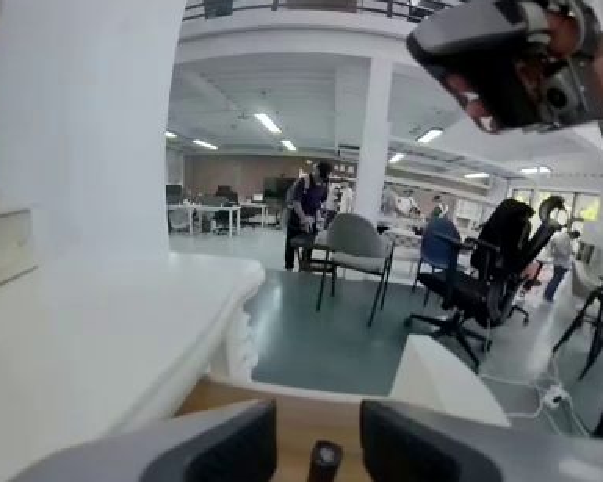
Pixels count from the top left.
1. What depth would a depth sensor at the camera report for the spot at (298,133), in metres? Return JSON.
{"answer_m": 4.96}
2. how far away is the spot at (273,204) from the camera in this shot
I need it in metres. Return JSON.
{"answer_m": 5.11}
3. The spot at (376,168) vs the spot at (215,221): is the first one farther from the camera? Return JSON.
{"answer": false}
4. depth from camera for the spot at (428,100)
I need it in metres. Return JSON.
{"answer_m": 3.10}
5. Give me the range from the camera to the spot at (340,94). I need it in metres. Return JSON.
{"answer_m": 3.26}
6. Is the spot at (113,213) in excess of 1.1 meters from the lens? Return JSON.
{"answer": false}
